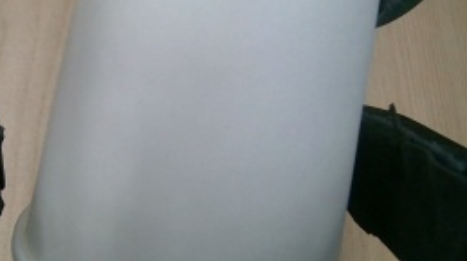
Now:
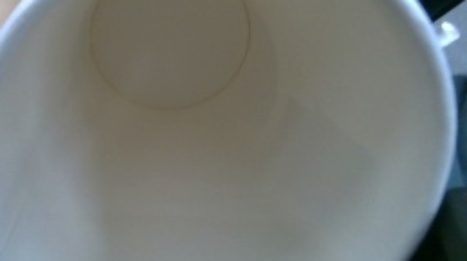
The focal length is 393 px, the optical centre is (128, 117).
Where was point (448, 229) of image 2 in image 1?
on the gripper
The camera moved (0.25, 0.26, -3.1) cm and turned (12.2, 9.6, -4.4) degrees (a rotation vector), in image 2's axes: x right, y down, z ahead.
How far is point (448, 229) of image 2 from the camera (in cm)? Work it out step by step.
Same point in image 1: it moves with the camera, so can't triangulate
Depth: about 5.8 cm
